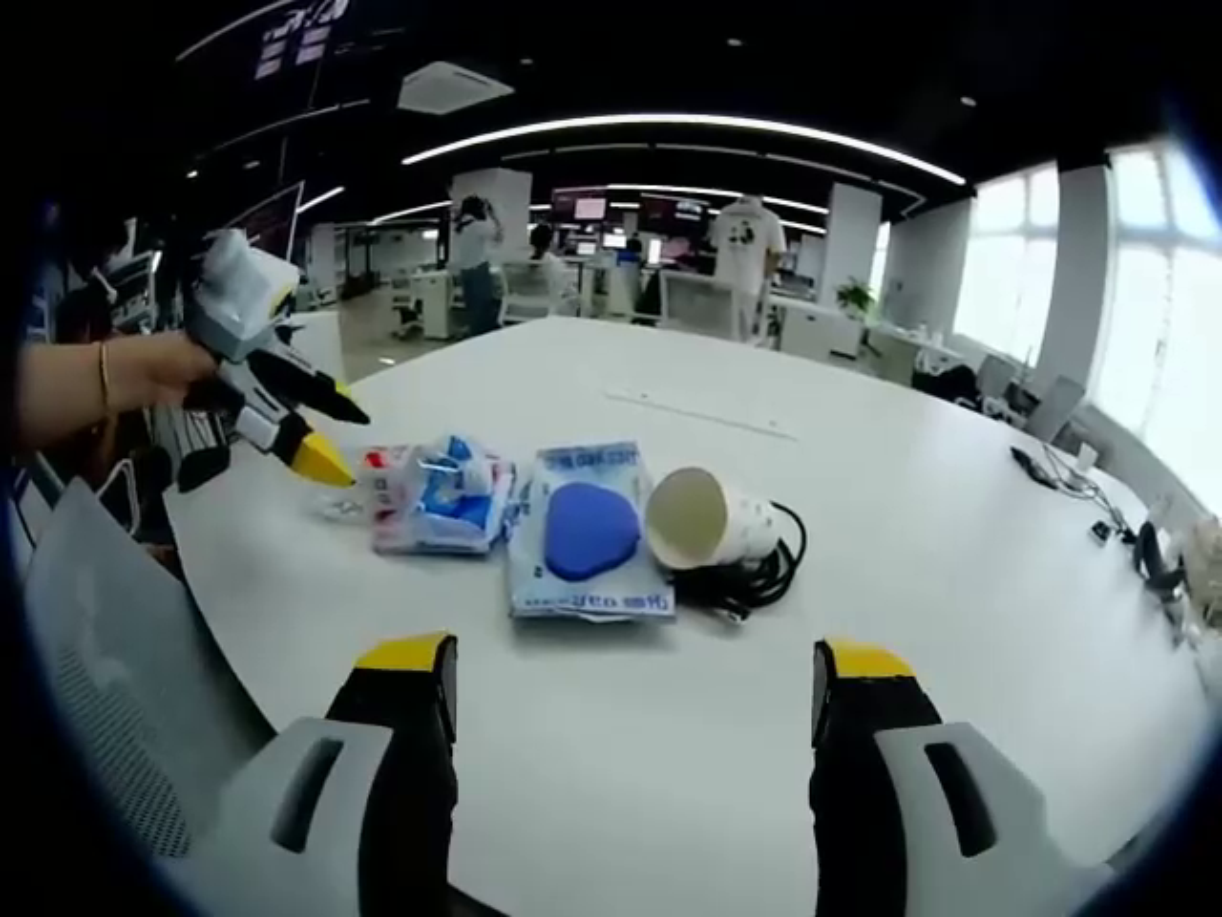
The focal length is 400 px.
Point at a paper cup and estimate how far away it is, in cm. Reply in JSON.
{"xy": [701, 524], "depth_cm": 25.1}
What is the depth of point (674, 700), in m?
0.201
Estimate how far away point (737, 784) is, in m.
0.153
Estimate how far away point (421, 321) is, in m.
3.971
